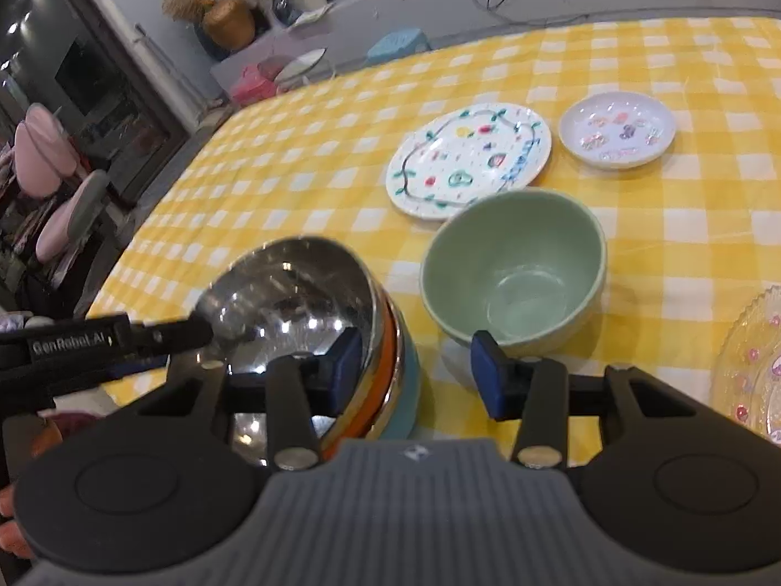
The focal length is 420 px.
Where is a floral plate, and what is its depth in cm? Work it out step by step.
Pixel: (478, 151)
Edges: (388, 190), (546, 125)
Size in pixels = √((546 - 388)² + (190 - 125)²) = 171 px
Actual size ≈ 15.0 cm
Distance from the camera = focal length × actual size / size in pixels = 420 × 15.0 / 171 = 36.8 cm
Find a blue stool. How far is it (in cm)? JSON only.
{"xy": [401, 44], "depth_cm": 144.6}
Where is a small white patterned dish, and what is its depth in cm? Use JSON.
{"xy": [613, 131], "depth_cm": 31.2}
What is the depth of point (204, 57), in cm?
234.2
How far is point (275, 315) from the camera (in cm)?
20.9
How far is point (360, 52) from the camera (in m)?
1.899
